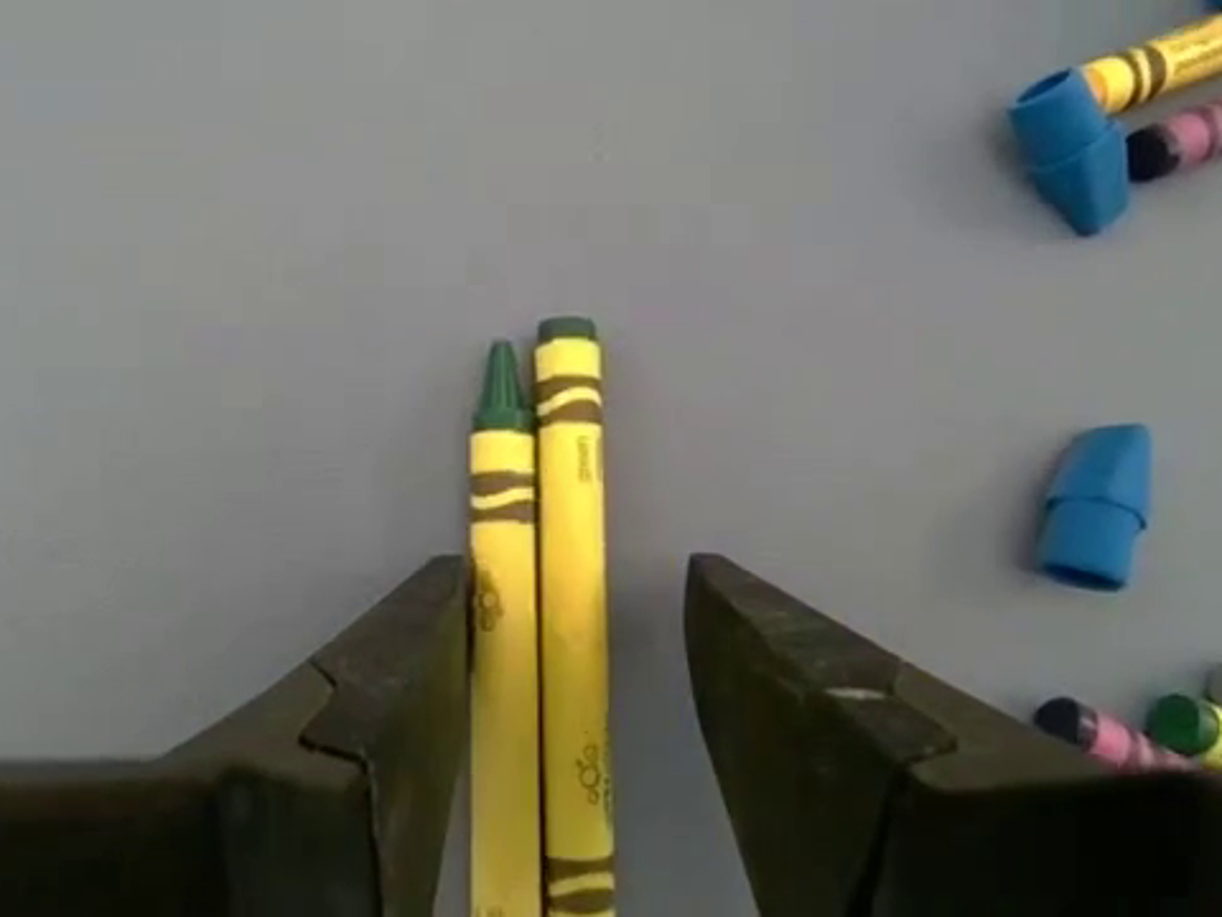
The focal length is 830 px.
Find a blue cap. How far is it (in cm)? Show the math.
Location: (1098, 500)
Opposite edges: (1084, 588), (1109, 427)
Size in pixels = √((1109 − 1084)² + (588 − 427)²) = 163 px
Real size ≈ 2.4 cm
Distance = focal length × real size / size in pixels = 830 × 2.4 / 163 = 12.2 cm
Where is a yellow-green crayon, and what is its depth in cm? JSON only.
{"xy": [502, 421], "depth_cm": 11.1}
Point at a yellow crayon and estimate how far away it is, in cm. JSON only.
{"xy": [566, 355], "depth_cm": 11.2}
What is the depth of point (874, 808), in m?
0.063
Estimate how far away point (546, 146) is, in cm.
12.4
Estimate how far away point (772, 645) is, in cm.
7.8
